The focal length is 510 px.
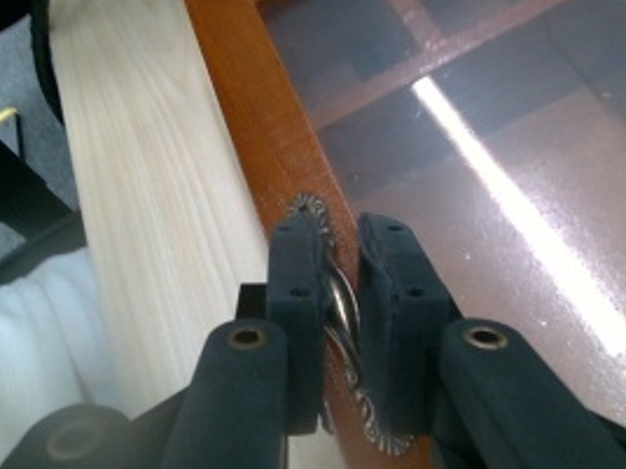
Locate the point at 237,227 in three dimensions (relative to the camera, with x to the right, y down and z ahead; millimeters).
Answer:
(-32, -3, 213)

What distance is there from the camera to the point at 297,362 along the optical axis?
0.08 metres

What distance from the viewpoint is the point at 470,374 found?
0.07 metres

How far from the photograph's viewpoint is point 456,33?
21.1 centimetres

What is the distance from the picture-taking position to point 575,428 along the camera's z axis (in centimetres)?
5.9

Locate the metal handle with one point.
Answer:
(337, 297)

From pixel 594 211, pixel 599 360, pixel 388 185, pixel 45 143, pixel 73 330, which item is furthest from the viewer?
pixel 45 143

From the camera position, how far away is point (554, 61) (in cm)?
19.2

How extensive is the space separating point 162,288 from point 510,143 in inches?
5.87

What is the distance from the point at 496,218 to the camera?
0.18 meters

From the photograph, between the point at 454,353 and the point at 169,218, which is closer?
the point at 454,353

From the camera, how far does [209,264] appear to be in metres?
0.21

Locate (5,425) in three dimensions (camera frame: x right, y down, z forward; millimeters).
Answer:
(-164, 103, 266)

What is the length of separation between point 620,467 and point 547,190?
13.8 centimetres

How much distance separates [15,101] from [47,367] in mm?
1605

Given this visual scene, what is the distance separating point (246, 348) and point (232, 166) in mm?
163

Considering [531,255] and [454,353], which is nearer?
[454,353]

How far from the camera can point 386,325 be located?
8.5cm
